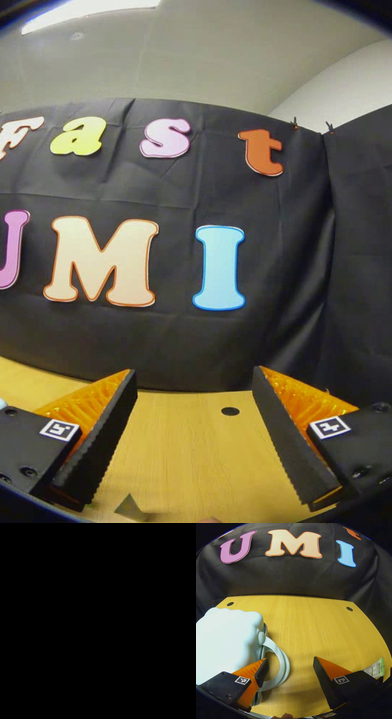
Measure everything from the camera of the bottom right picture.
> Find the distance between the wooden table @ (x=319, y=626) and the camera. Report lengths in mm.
384
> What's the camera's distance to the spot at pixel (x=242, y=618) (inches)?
7.1
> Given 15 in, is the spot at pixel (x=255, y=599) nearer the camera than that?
no
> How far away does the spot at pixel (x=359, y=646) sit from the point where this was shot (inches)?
12.0
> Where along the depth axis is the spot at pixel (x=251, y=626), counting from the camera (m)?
0.171
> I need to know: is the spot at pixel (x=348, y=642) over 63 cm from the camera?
no
